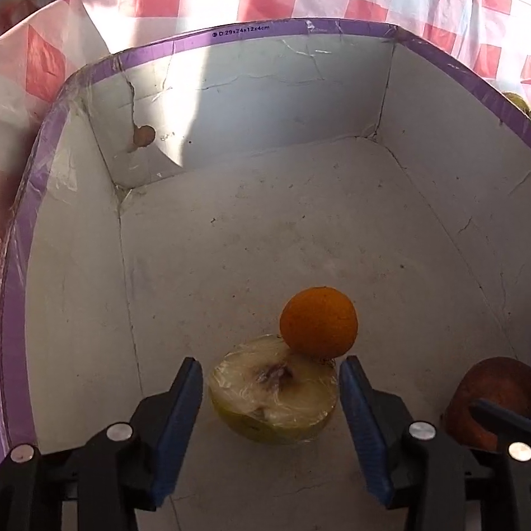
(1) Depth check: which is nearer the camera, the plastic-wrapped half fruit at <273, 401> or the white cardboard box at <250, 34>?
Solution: The plastic-wrapped half fruit.
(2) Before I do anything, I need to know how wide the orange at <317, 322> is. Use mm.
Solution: Around 36 millimeters.
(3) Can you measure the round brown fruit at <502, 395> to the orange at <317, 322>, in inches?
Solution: Around 3.9 inches.
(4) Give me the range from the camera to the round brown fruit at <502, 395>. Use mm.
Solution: Around 132 millimeters.
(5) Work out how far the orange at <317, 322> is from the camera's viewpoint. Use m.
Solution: Around 0.149 meters.
